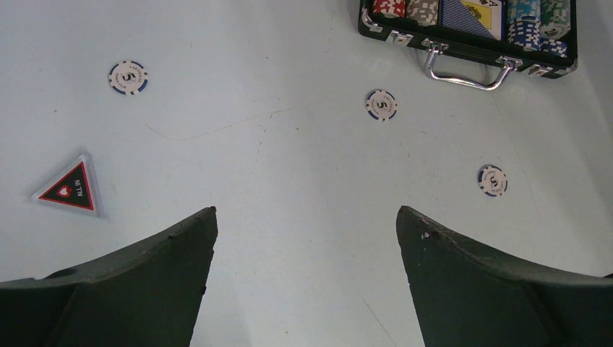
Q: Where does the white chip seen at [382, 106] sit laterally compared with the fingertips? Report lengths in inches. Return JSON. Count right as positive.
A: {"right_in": 3.7}
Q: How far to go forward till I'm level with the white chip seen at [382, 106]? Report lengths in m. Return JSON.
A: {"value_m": 0.235}
